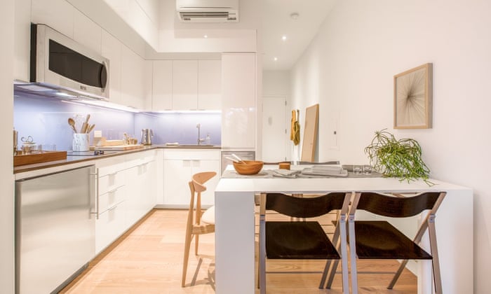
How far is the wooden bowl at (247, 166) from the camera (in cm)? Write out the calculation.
Opposite edges: (233, 166), (263, 166)
True size ≈ 22.8 cm
Apparent size = 263 − 233 = 30 px
Focal length ≈ 270 px
Distance = focal length × true size ÷ apparent size = 270 × 22.8 ÷ 30 = 205.2 cm
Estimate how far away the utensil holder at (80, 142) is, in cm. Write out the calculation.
Opposite edges: (80, 133), (80, 151)
True size ≈ 18.3 cm
Apparent size = 151 − 133 = 18 px
Distance = focal length × true size ÷ apparent size = 270 × 18.3 ÷ 18 = 274.5 cm
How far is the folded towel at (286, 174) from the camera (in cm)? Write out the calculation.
Opposite edges: (272, 172), (299, 174)
True size ≈ 20.2 cm
Apparent size = √((299 − 272)² + (174 − 172)²) = 27 px
Distance = focal length × true size ÷ apparent size = 270 × 20.2 ÷ 27 = 202.0 cm
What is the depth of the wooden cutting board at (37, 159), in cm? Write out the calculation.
Opposite edges: (13, 161), (67, 153)
True size ≈ 37.2 cm
Apparent size = √((67 − 13)² + (161 − 153)²) = 55 px
Distance = focal length × true size ÷ apparent size = 270 × 37.2 ÷ 55 = 182.6 cm
